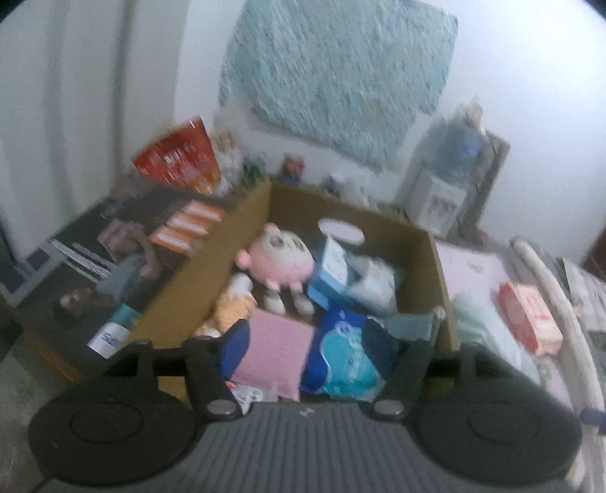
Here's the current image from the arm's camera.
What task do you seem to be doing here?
Packing or unpacking a box

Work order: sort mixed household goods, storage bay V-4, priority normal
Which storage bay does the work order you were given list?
Bay V-4

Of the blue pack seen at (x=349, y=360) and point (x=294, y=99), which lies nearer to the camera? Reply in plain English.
The blue pack seen at (x=349, y=360).

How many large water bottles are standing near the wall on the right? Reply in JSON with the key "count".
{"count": 1}

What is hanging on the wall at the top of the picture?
It is a light blue, textured piece of cloth.

